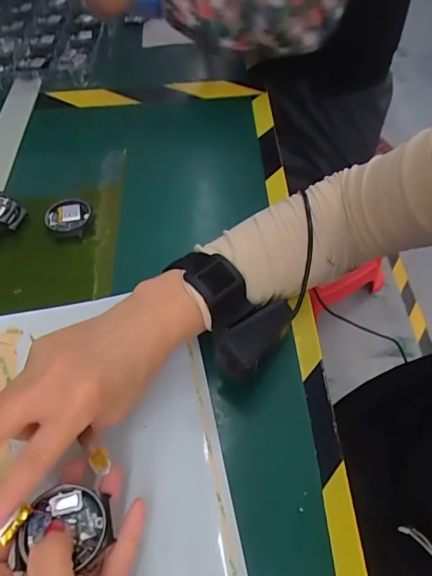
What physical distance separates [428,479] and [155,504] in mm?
269

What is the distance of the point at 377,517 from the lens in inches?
16.74

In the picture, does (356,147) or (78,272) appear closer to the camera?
(78,272)

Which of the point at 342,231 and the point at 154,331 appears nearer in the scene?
the point at 154,331

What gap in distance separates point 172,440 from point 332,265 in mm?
185

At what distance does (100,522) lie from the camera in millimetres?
247

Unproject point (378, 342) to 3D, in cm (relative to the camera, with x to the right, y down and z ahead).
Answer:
(42.7, 14.2, 114.9)

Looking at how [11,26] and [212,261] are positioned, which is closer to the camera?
[212,261]

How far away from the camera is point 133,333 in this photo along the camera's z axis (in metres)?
0.279

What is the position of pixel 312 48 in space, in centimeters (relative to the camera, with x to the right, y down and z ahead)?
(12.4, -30.8, 56.1)

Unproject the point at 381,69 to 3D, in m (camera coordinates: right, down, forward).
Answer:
(0.283, -0.375, 0.749)

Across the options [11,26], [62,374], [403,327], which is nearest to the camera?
[62,374]

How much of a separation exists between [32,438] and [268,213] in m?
0.232

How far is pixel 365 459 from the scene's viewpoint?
45.0cm

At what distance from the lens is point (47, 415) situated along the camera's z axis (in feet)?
0.780

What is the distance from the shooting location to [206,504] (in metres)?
0.298

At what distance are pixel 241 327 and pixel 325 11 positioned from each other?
16.83 inches

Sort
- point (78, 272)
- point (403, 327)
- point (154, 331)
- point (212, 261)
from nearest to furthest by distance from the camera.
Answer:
1. point (154, 331)
2. point (212, 261)
3. point (78, 272)
4. point (403, 327)

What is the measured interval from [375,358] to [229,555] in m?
0.988

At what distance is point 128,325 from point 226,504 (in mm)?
131

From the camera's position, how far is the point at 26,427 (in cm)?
23.6

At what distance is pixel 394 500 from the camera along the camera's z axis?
1.388ft

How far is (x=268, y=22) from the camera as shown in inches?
20.84
